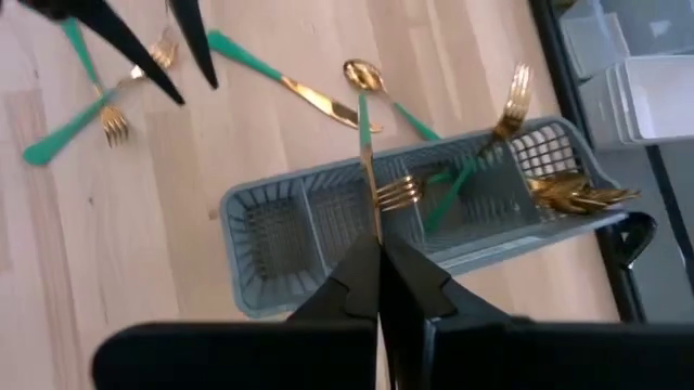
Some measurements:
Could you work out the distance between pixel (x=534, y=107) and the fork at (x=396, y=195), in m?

Approx. 0.303m.

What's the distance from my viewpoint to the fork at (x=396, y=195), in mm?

Approx. 294mm.

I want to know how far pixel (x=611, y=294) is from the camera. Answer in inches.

Approx. 18.1in.

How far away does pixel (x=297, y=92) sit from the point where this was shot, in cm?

Approx. 41.6cm.

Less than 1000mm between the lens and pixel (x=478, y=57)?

Yes.

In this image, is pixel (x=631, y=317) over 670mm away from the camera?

No.

